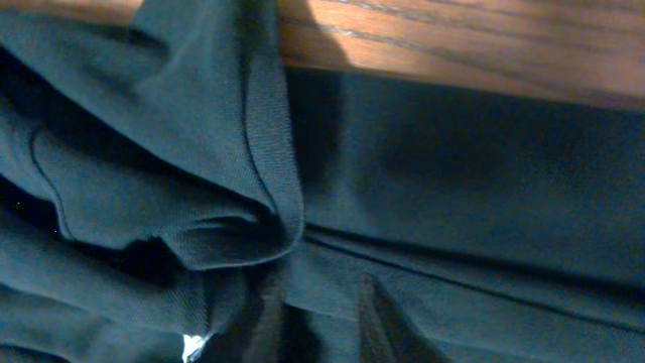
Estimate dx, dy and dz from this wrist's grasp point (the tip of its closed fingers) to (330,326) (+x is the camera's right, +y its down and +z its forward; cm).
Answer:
(0.5, 3.3, 5.7)

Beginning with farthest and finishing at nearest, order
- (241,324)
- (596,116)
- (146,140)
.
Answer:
(146,140)
(596,116)
(241,324)

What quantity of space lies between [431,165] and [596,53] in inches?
2.85

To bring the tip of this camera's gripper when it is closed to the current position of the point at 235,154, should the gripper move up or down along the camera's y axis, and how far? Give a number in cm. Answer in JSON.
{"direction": "up", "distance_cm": 4.5}

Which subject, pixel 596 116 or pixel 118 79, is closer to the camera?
pixel 596 116

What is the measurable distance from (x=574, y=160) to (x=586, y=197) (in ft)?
0.048

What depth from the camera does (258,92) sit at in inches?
5.03

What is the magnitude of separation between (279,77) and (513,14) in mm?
95

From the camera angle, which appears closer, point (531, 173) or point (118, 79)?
point (531, 173)

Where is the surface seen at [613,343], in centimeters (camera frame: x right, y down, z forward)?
(11.2, 6.2, 12.4)

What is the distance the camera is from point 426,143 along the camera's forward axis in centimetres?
13.6

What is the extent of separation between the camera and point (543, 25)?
125mm

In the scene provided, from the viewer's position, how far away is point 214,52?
0.424 feet

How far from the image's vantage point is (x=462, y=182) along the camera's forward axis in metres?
0.134

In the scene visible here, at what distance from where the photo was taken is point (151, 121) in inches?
5.65

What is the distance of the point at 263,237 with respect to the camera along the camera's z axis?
14.1 centimetres

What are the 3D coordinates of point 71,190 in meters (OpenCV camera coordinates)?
(-0.114, 0.005, 0.148)

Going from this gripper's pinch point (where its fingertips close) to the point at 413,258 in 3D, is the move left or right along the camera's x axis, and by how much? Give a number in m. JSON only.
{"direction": "right", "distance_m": 0.040}

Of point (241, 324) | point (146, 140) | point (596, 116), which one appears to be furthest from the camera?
point (146, 140)

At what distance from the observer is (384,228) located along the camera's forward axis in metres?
0.141

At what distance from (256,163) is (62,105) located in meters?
0.108

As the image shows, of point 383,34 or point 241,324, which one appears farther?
point 383,34

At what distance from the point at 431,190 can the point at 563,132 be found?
0.176 feet

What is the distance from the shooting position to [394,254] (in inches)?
5.45

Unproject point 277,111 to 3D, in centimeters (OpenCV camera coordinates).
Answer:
(-1.6, -2.7, 12.8)

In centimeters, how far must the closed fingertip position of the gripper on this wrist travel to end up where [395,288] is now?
5.5

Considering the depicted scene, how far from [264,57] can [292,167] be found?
0.045 m
